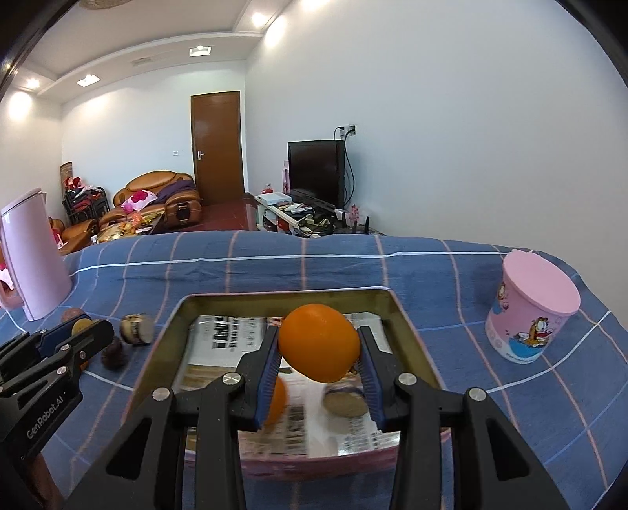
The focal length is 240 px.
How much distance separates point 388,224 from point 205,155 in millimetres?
3621

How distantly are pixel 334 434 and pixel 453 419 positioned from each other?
0.347 ft

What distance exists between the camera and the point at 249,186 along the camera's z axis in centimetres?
397.4

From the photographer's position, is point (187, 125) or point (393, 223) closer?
point (393, 223)

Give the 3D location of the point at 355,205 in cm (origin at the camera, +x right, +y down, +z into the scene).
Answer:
(24.1, -40.3, 146.0)

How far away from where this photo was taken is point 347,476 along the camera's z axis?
106mm

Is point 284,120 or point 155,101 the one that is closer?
point 284,120

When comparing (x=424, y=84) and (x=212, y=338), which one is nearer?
(x=212, y=338)

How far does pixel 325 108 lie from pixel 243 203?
8.911 feet

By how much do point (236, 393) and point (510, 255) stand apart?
27.1 cm

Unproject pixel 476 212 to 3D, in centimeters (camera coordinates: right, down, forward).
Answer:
(66.8, -24.2, 82.8)

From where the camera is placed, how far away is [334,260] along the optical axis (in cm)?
26.6

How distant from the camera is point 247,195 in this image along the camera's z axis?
4141mm

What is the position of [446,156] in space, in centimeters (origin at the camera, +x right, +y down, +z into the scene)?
(58.0, -51.0, 87.9)

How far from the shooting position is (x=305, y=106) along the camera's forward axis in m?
1.79

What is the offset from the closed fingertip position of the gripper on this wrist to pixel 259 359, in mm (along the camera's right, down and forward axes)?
(-24, -1, -39)

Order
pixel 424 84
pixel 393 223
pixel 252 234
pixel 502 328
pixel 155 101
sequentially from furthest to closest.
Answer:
pixel 155 101
pixel 393 223
pixel 424 84
pixel 252 234
pixel 502 328

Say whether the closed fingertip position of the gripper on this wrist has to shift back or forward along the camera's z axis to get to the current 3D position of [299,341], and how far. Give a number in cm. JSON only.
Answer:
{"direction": "back", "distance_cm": 2.5}

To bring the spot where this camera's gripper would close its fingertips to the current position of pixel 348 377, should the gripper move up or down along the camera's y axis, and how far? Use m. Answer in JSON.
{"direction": "down", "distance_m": 0.035}

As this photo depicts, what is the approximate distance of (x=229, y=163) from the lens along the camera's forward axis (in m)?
3.80

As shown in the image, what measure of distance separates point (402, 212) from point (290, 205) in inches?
38.63

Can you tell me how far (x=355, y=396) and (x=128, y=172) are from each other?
4502 millimetres

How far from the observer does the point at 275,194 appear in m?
2.17

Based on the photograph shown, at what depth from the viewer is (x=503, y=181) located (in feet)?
2.21

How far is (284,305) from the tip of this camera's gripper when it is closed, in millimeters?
104

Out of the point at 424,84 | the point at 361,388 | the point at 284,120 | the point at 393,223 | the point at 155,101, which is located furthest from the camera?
the point at 155,101

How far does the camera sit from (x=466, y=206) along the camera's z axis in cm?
86.6
